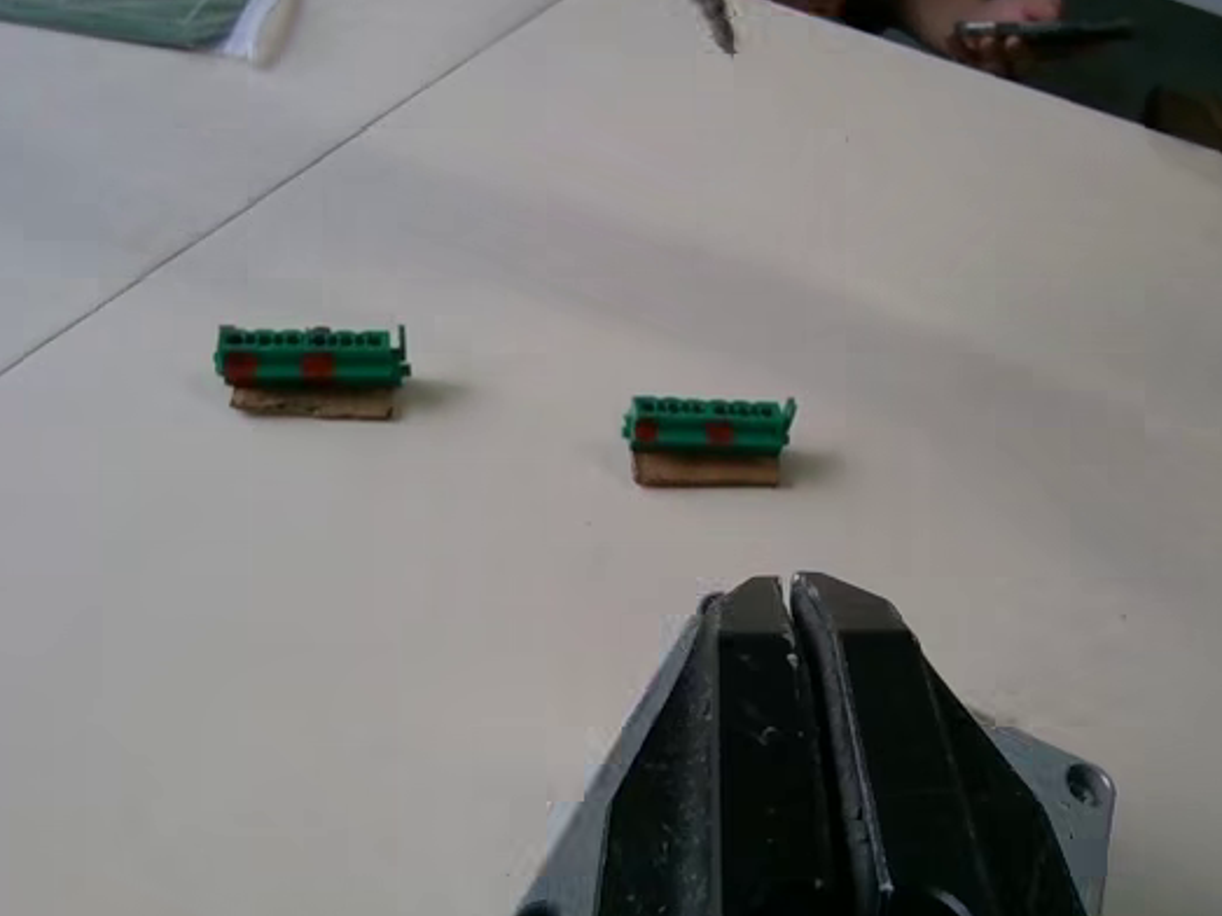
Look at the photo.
How wide is the green terminal block located at column 253, row 358, for grasping purposes? (in m)
-> 0.015 m
Tell me the actual length of the green terminal block located at column 253, row 358.
A: 0.031 m
B: 0.020 m
C: 0.013 m
D: 0.047 m
-> D
Say the depth of the green terminal block located at column 253, row 358.
A: 0.043 m
B: 0.236 m
C: 0.075 m
D: 0.133 m
-> B
